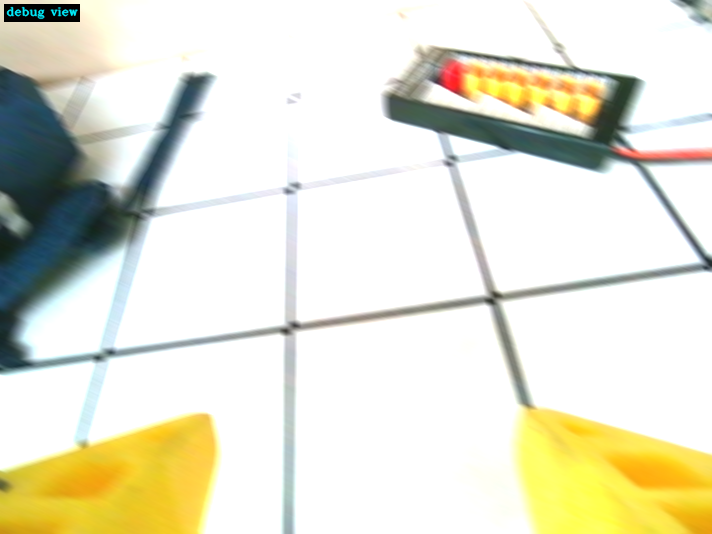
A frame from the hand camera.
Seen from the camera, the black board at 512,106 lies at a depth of 26.8 centimetres.
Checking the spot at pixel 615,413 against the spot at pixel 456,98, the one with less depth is the spot at pixel 615,413.
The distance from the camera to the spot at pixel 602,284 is 20.6 centimetres.
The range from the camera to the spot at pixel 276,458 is 18.3 centimetres.
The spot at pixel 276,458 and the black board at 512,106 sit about 23.7 centimetres from each other.
